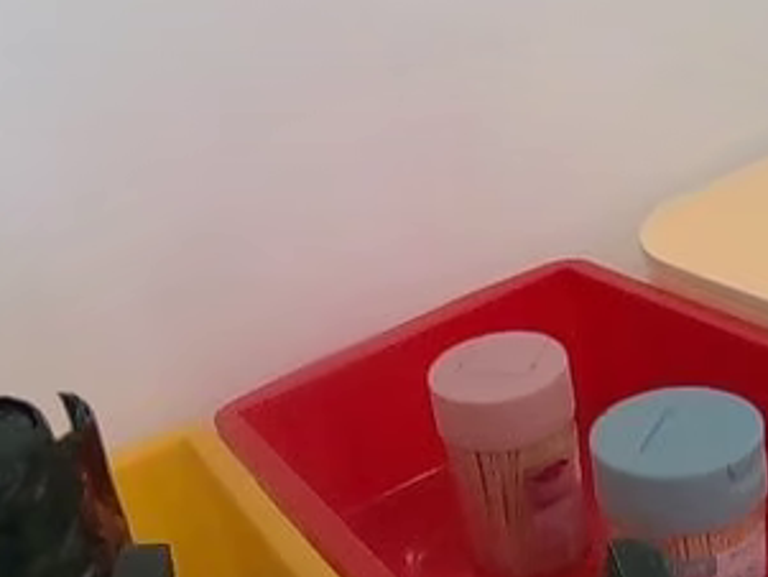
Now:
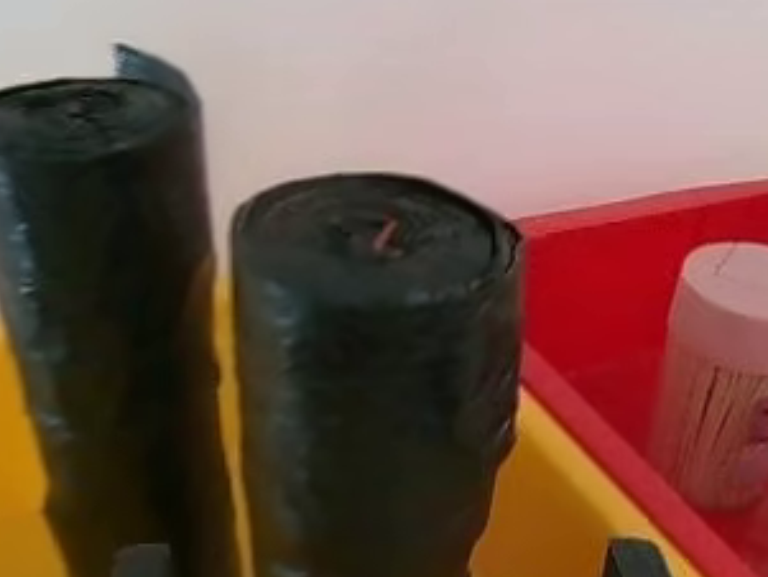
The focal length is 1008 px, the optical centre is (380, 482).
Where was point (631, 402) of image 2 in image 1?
[462, 495]
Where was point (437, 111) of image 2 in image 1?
[215, 288]
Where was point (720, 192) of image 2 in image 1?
[497, 288]
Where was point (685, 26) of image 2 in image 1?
[425, 156]
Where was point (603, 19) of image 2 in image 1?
[344, 172]
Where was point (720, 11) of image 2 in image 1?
[455, 134]
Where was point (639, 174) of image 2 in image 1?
[431, 289]
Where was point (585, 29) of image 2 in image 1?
[329, 185]
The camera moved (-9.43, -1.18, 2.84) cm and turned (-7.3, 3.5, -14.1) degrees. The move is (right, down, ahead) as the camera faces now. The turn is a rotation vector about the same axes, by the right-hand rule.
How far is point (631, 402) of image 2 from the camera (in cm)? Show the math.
In image 1: (462, 495)
Lens distortion: small
With the camera's turn undone = (462, 495) rotated by (7.3, -3.5, 14.1) degrees = (411, 380)
Disparity in x = 411 − 631 = -220 px
Pixels from centre = 411 − 380 = 31 px
Depth = (focal length × move right − pixels from centre × move ahead) / disparity = (1008 × (-9.43) − 31 × 2.84) / (-220) = (-9505.44 − 88.04) / (-220) = -9593.48 / (-220) = 43.6 cm
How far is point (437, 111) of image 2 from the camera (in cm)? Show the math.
In image 1: (215, 288)
Lens distortion: small
With the camera's turn undone = (215, 288) rotated by (7.3, -3.5, 14.1) degrees = (216, 105)
Disparity in x = 216 − 437 = -221 px
Pixels from centre = 216 − 380 = -164 px
Depth = (focal length × move right − pixels from centre × move ahead) / disparity = (1008 × (-9.43) − (-164) × 2.84) / (-221) = (-9505.44 − (-465.76)) / (-221) = -9039.68 / (-221) = 40.9 cm
